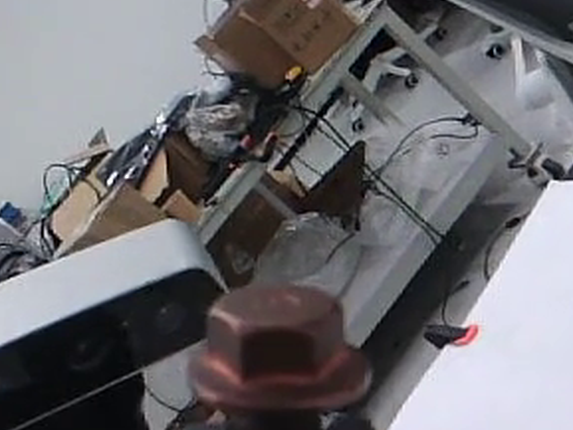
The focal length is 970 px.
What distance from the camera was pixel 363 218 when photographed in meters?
2.893

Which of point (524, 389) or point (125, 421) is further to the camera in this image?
point (524, 389)

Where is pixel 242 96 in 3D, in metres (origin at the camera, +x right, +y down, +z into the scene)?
(-0.121, -0.331, 2.698)

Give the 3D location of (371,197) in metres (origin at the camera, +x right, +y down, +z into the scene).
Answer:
(0.255, -0.054, 2.913)

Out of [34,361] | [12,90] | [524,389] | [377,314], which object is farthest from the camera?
[12,90]

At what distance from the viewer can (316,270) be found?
9.118ft

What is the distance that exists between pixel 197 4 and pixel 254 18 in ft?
5.693

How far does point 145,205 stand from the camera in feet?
8.622

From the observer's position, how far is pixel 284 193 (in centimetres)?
294.3

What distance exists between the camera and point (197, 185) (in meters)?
2.669

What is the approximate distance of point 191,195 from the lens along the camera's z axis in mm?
2666

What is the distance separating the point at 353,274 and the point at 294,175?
1.337ft

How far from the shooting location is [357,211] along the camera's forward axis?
113.35 inches

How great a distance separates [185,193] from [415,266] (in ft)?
2.219

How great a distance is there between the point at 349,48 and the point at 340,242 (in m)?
0.563

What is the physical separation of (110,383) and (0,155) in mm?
3895

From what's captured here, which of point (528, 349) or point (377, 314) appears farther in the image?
point (377, 314)

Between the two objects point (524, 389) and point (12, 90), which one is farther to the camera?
point (12, 90)

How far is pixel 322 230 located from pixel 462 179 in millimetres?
448

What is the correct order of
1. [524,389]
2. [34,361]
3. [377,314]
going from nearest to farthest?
[34,361] → [524,389] → [377,314]

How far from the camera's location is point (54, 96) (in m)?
4.019

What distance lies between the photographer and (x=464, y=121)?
121.26 inches

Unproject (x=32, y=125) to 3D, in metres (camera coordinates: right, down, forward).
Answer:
(-1.043, -0.367, 3.980)
